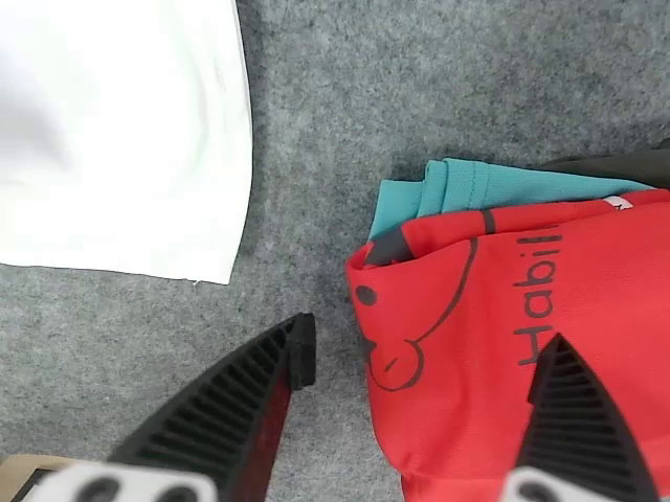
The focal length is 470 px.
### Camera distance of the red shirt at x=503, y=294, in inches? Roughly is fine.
I'd say 8 inches.

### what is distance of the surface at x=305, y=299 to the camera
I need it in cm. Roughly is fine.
It's about 25 centimeters away.

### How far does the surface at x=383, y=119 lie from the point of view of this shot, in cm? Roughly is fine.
23 centimeters or so.

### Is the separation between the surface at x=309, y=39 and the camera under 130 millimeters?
no

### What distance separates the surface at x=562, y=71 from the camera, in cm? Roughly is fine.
23 centimeters, roughly.

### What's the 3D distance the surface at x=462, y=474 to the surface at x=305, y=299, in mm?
Roughly 111 millimeters.

